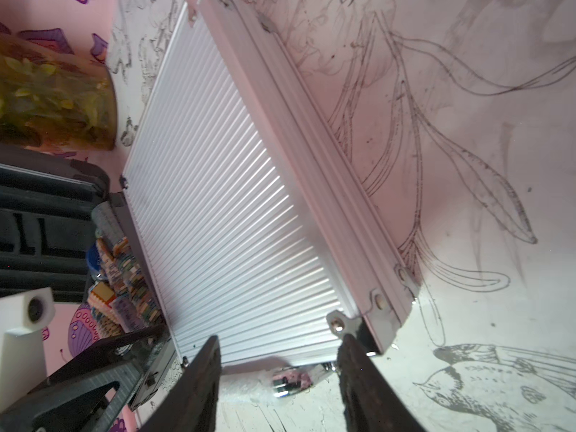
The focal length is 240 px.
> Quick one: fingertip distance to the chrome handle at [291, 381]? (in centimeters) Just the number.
4.3
